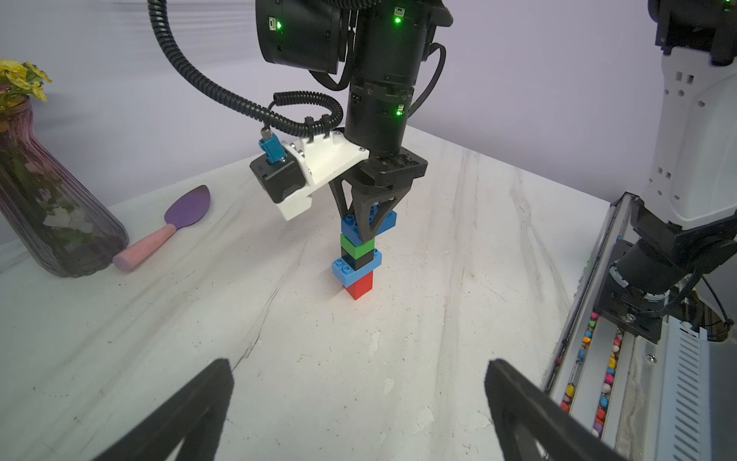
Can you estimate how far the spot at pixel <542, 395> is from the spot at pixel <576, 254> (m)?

0.511

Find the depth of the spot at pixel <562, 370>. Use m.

0.318

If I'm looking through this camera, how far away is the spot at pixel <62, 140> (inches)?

17.0

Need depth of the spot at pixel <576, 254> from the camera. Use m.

0.465

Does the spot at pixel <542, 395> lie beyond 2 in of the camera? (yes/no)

yes

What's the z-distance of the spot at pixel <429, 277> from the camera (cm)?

41.2

